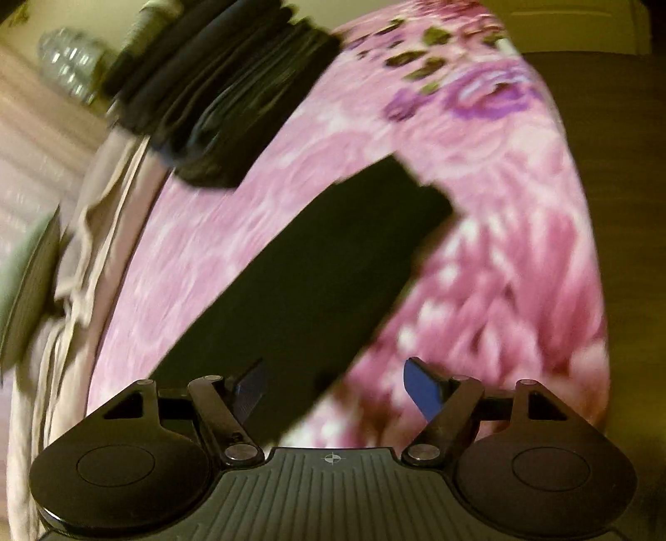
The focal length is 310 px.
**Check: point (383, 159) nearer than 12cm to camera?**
No

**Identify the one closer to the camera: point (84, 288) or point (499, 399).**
Point (499, 399)

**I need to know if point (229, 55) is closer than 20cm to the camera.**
No

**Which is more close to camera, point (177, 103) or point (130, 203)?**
Point (177, 103)

